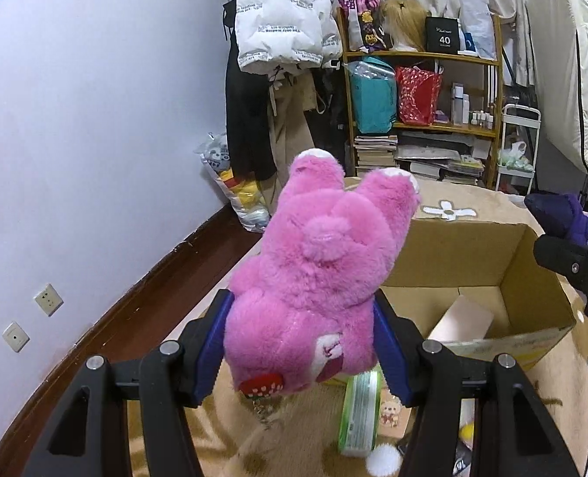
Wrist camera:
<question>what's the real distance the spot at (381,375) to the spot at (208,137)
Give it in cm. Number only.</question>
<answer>119.0</answer>
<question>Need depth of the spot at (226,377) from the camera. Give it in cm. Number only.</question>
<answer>27.7</answer>
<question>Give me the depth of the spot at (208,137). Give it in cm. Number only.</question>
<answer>113.0</answer>
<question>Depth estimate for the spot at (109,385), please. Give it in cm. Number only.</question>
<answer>5.7</answer>
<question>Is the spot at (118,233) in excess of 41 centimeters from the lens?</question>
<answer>yes</answer>
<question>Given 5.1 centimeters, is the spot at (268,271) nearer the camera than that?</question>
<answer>no</answer>
